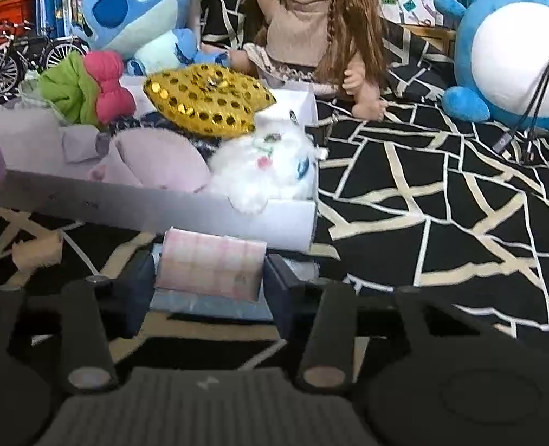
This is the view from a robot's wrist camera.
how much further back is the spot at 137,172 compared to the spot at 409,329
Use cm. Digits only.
14.9
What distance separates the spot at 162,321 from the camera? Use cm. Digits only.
18.5
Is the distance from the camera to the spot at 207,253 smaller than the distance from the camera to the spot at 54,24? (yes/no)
Yes
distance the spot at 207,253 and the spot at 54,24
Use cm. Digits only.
55.6
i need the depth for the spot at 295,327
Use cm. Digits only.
10.5
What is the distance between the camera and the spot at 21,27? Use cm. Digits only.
46.4
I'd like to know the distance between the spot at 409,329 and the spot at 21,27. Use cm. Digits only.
63.5
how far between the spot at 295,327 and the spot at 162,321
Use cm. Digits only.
10.1
